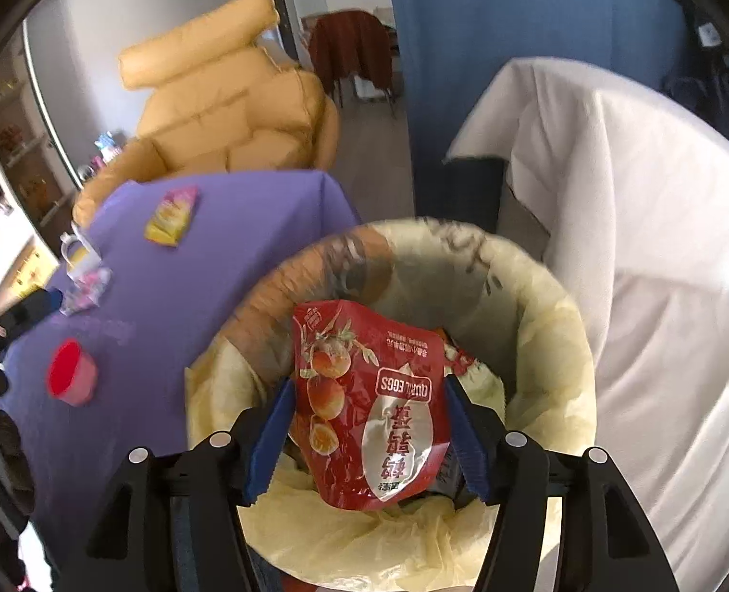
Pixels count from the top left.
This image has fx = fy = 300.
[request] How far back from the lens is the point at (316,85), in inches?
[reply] 20.4
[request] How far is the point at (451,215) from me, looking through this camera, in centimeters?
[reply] 56.5
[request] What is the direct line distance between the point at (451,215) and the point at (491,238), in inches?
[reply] 15.8
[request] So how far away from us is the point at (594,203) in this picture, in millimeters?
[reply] 181
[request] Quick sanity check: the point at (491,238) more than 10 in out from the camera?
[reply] No
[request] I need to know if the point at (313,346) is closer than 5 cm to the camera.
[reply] No
